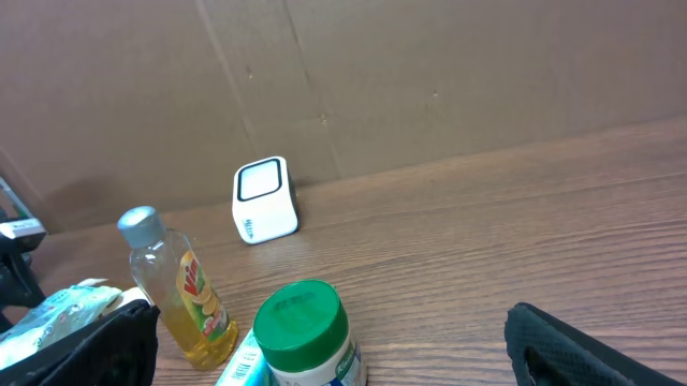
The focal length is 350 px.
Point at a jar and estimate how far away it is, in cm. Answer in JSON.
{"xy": [308, 344], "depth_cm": 22.5}
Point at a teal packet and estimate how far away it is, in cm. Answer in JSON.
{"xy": [249, 358], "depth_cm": 26.8}
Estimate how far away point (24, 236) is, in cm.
41.5
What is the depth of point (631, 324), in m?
0.26
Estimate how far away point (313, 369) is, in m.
0.23
